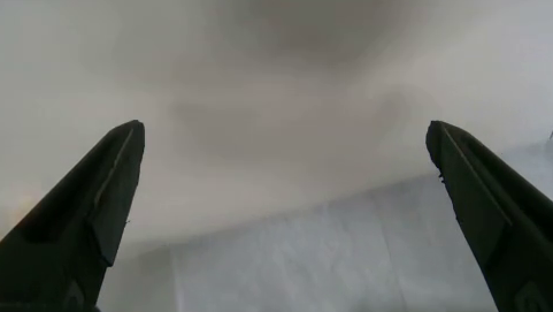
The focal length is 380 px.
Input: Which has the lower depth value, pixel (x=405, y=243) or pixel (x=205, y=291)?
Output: pixel (x=405, y=243)
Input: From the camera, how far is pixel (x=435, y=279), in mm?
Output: 675 millimetres
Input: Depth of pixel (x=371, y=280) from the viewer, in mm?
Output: 732 millimetres
